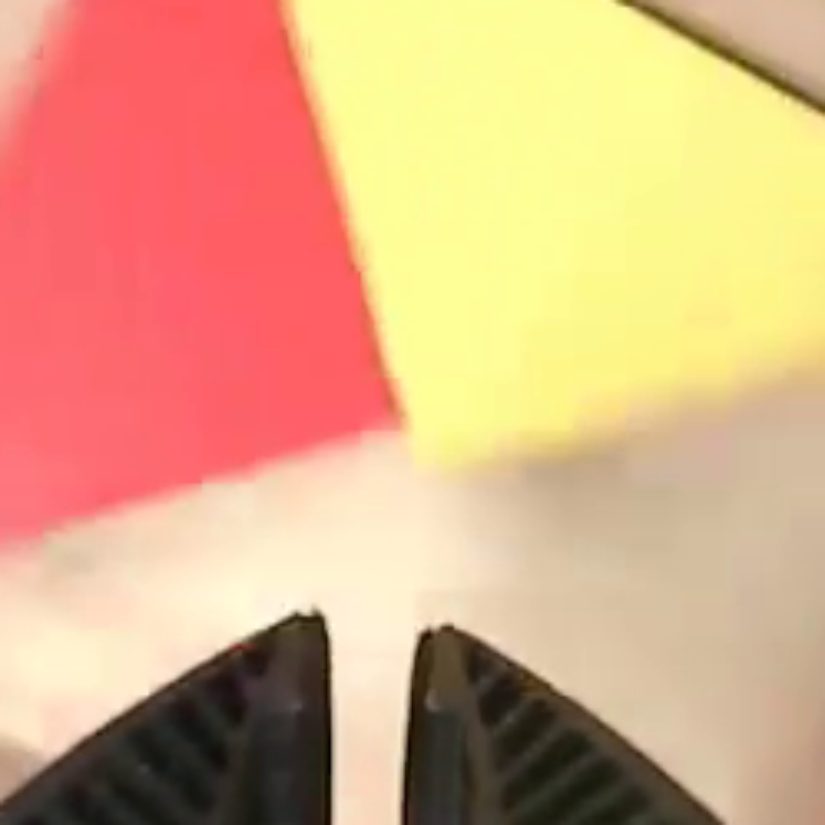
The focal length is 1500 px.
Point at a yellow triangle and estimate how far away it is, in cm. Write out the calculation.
Pixel: (607, 230)
Opposite edges: (427, 454), (667, 26)
Size in the image = sqrt((667 - 427)**2 + (454 - 26)**2) = 491 px
Physical size ~ 4.8 cm
Distance from the camera = focal length * physical size / size in the image = 1500 * 4.8 / 491 = 14.7 cm
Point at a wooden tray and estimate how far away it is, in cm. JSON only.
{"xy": [750, 578], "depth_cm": 15.7}
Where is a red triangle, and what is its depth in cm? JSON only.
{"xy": [137, 323], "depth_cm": 15.3}
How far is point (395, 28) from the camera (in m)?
0.15
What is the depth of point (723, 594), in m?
0.16
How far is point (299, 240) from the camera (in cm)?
15.1
